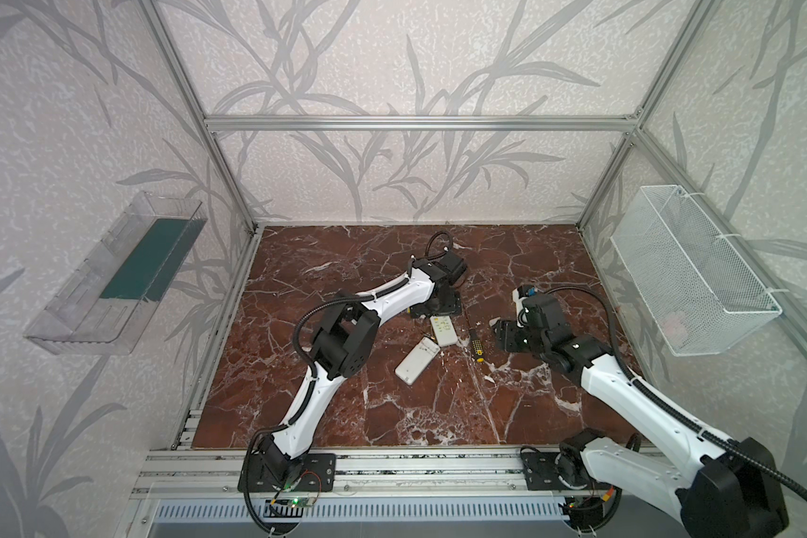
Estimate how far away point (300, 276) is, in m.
1.110
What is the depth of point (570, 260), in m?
1.153
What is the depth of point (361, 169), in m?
1.119
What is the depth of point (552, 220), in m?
1.295
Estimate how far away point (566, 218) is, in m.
1.290
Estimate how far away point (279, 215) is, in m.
1.259
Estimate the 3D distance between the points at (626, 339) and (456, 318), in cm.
46.9
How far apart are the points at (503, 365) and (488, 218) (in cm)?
56.4
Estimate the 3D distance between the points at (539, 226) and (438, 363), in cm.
65.3
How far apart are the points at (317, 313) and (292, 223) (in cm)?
82.0
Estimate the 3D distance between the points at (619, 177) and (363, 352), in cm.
99.8
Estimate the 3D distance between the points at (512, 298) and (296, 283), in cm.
65.3
